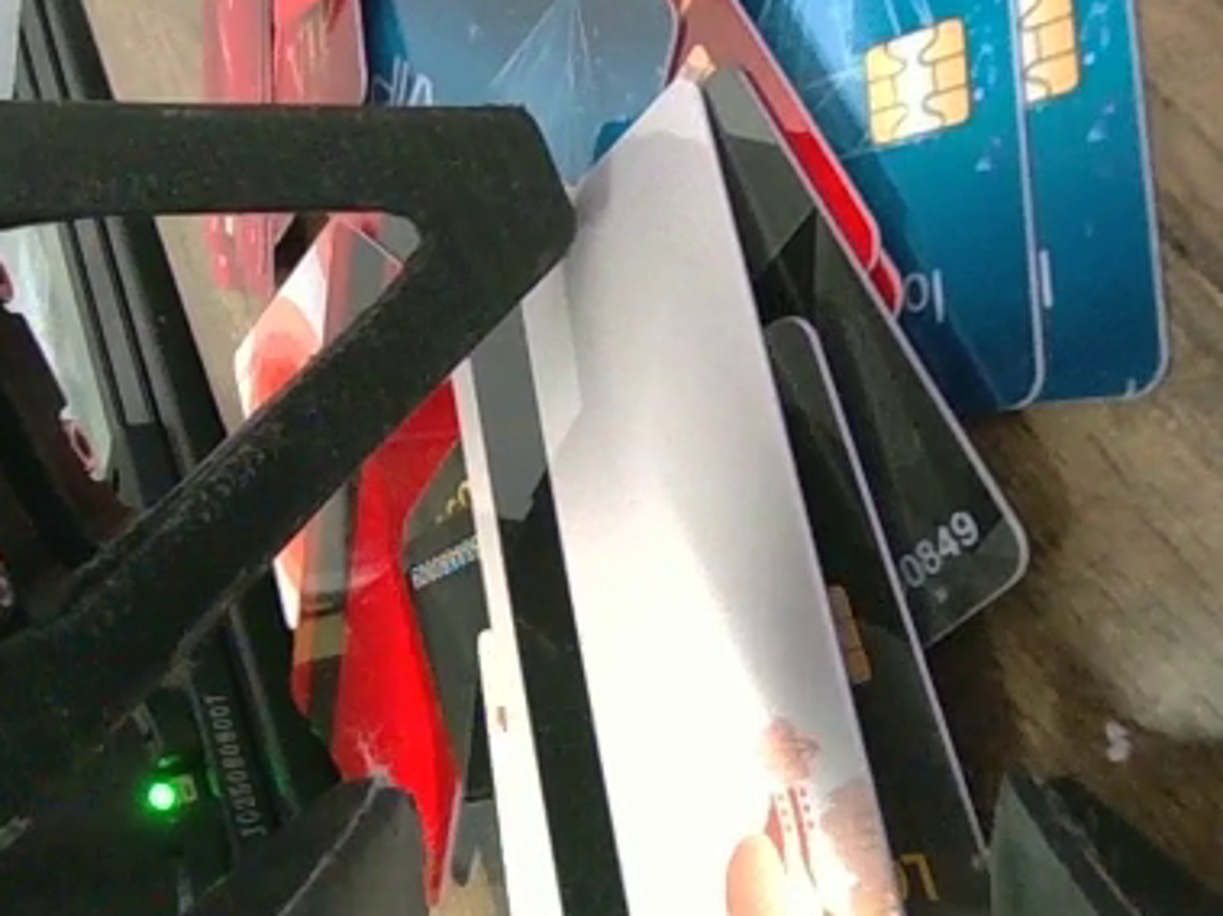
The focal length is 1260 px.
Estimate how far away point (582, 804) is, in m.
0.134
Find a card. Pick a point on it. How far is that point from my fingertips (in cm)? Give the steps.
Where the fingertips would meet: at (708, 850), depth ≈ 9.5 cm
Card: at (956, 540), depth ≈ 10.0 cm
Forward = object depth - fingertip depth = 10.0 - 9.5 = 0.5 cm
Right of the fingertips ≈ 2.0 cm
Down from the fingertips ≈ -2.3 cm
Total distance = sqrt(forward^2 + right^2 + down^2) = sqrt(0.5^2 + 2.0^2 + (-2.3)^2) = 3.1 cm
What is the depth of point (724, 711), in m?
0.116
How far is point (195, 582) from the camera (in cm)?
11.0
